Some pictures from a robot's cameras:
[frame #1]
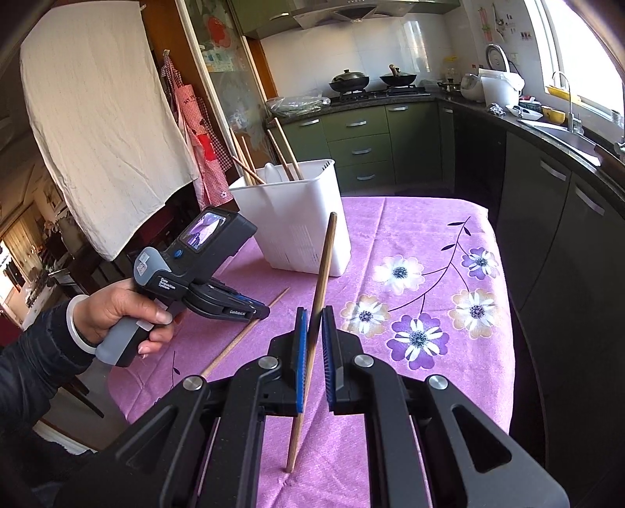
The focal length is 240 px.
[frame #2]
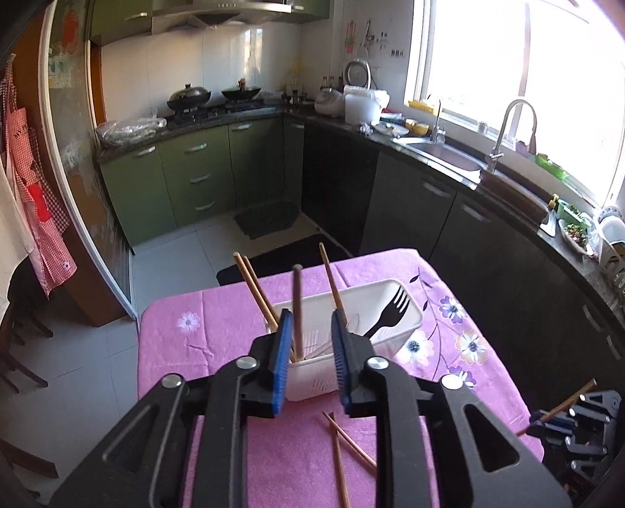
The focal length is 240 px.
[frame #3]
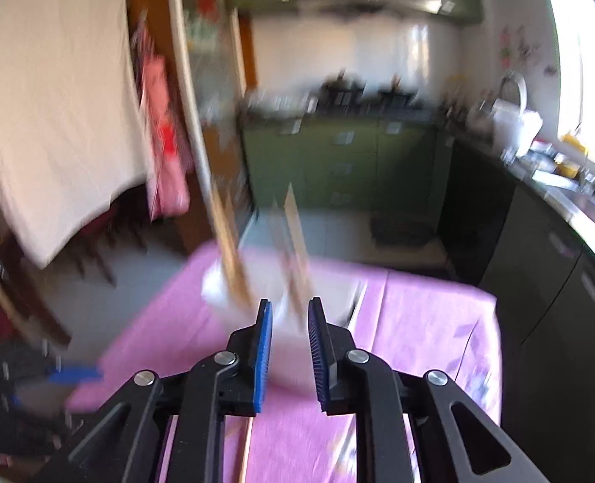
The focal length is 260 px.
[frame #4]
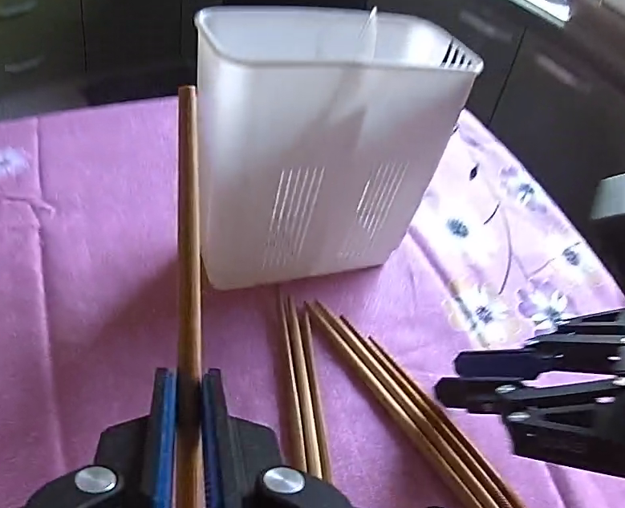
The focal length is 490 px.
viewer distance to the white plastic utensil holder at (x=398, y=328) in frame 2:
219 mm.
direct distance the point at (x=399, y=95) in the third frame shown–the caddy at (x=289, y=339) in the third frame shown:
1796 mm.
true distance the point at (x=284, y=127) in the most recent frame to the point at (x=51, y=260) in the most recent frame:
181 mm.
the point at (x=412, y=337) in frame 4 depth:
314 mm.
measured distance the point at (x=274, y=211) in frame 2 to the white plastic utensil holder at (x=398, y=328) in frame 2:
1741 mm.
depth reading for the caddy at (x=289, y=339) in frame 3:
213 mm.
